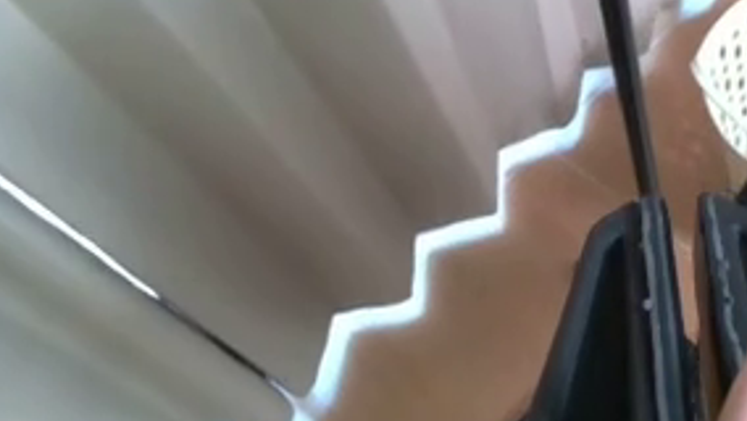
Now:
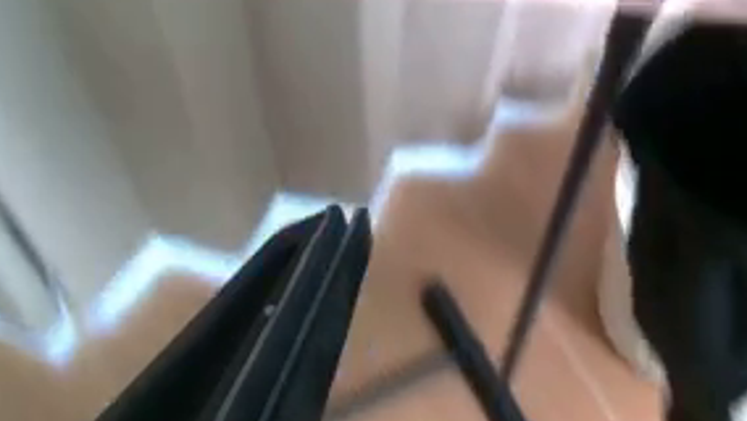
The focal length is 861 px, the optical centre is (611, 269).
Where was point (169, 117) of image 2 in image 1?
[295, 205]
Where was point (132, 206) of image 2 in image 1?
[313, 299]
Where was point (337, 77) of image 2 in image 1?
[419, 111]
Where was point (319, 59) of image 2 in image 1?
[395, 101]
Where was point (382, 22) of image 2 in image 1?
[434, 44]
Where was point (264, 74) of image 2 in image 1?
[355, 135]
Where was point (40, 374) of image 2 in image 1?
out of view
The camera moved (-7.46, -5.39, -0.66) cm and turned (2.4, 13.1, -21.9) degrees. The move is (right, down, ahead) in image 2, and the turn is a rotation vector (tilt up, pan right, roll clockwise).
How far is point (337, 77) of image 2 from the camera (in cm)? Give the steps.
Match in image 1: (419, 111)
Lens distortion: small
With the camera's turn undone = (419, 111) rotated by (-2.4, -13.1, 21.9) degrees = (279, 35)
Parallax in x = 279 - 337 = -58 px
Pixels from centre = 279 - 611 = -332 px
Depth = (focal length * move right - pixels from centre * move ahead) / parallax = (861 * (-7.46) - (-332) * (-0.66)) / (-58) = (-6423.06 - 219.12) / (-58) = -6642.18 / (-58) = 114.5 cm
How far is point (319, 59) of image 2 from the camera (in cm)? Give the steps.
Match in image 1: (395, 101)
Lens distortion: small
With the camera's turn undone = (395, 101) rotated by (-2.4, -13.1, 21.9) degrees = (258, 14)
Parallax in x = 258 - 319 = -61 px
Pixels from centre = 258 - 611 = -353 px
Depth = (focal length * move right - pixels from centre * move ahead) / parallax = (861 * (-7.46) - (-353) * (-0.66)) / (-61) = (-6423.06 - 232.98) / (-61) = -6656.04 / (-61) = 109.1 cm
